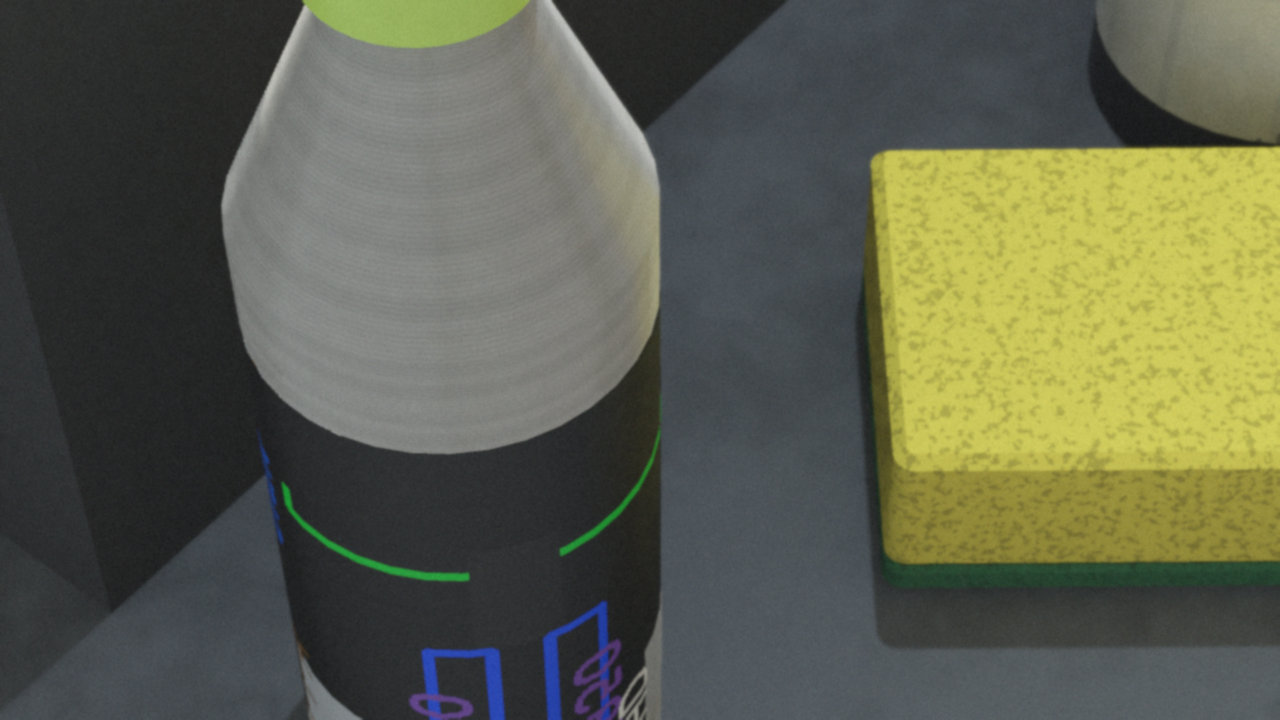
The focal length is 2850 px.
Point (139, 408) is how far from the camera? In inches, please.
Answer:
17.7
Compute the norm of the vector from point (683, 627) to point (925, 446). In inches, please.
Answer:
2.1
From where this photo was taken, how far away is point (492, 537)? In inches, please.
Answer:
14.8
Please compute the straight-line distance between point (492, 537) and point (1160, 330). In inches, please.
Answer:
5.5
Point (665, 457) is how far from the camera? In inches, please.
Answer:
19.4
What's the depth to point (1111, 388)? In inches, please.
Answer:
18.0
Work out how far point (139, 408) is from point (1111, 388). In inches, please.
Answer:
6.1
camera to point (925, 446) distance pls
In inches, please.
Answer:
17.7
